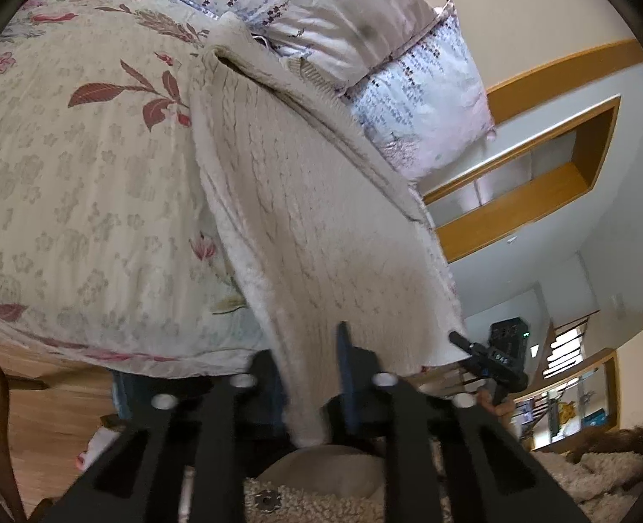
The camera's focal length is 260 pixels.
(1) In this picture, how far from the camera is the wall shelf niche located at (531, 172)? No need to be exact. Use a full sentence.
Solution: The depth of the wall shelf niche located at (531, 172) is 140cm.
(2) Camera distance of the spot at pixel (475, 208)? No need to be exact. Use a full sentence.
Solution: The camera is separated from the spot at pixel (475, 208) by 173cm.
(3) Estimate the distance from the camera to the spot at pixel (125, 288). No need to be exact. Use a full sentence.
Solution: From the lens, the spot at pixel (125, 288) is about 8cm away.
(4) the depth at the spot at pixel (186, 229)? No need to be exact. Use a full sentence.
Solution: The spot at pixel (186, 229) has a depth from the camera of 11cm.
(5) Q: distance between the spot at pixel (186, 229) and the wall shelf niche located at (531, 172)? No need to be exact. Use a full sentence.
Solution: The spot at pixel (186, 229) and the wall shelf niche located at (531, 172) are 218cm apart.
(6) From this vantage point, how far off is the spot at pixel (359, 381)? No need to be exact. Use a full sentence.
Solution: Relative to the camera, the spot at pixel (359, 381) sits at a depth of 8cm.
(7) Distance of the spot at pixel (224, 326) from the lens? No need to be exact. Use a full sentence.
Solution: The picture puts the spot at pixel (224, 326) at a depth of 11cm.
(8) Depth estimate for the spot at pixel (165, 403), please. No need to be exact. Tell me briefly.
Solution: The depth of the spot at pixel (165, 403) is 6cm.
